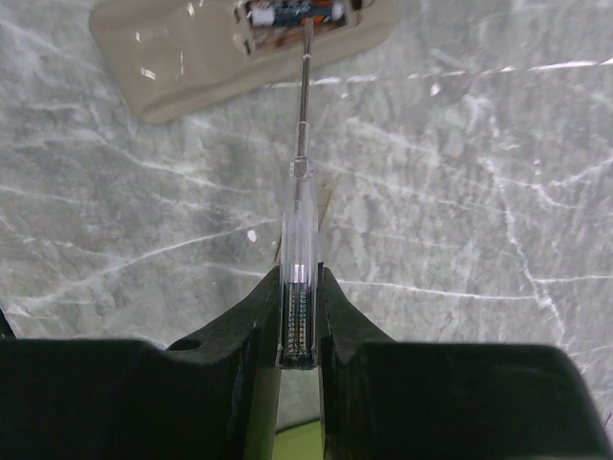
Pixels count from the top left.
**Please give distance of point 66,220 from point 39,275. (in centimeters)**
3.4 centimeters

**What's the range from the camera to point 598,126 in centimeters?**
30.0 centimeters

**How much larger is the depth of point 513,254 than that of point 158,234 in centimeters?**
12.6 centimeters

**Range to point 366,32 in centimeters?**
19.8 centimeters

